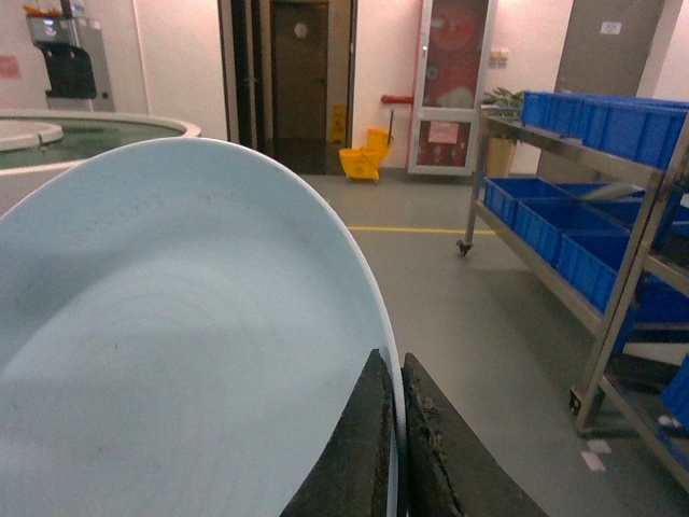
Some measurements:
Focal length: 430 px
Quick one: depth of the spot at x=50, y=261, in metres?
0.147 metres
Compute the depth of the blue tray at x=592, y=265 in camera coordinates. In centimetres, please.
153.6 centimetres
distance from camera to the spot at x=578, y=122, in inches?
72.9 inches
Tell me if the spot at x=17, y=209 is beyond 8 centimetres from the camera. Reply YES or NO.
YES
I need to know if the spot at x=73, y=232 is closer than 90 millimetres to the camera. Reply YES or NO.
NO
